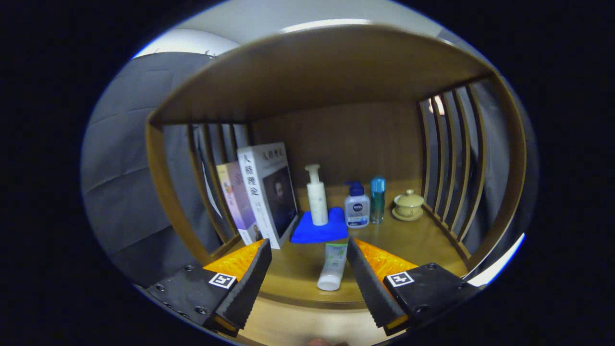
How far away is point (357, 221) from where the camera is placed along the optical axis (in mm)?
347

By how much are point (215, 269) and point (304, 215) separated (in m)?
0.369

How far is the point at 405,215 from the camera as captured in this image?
335 mm

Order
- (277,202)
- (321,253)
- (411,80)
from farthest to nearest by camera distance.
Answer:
1. (277,202)
2. (321,253)
3. (411,80)

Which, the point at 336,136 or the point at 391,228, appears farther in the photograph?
the point at 336,136

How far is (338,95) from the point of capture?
293mm

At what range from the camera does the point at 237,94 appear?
20.4 centimetres

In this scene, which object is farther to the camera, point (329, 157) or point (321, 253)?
point (329, 157)

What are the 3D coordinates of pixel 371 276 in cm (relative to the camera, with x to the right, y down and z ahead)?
(3.7, 6.9, 7.5)

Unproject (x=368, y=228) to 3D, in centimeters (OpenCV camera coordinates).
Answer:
(13.9, 13.7, 34.8)

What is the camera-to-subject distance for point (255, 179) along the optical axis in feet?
0.924

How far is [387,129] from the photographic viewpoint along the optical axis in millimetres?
351

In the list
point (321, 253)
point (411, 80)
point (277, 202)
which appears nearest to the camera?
point (411, 80)

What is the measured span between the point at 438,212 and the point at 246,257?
0.428m

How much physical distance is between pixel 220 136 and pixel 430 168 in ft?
1.815

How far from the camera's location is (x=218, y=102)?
21.2cm

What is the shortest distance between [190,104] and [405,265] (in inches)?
13.89

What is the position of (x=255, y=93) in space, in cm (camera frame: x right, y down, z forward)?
(-9.7, -17.1, 22.4)

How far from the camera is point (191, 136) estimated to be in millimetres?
249

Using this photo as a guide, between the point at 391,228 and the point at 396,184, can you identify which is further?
the point at 396,184

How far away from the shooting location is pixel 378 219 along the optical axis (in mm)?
351

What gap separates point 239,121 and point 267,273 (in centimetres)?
43.5

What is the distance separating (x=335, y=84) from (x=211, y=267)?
0.328 m
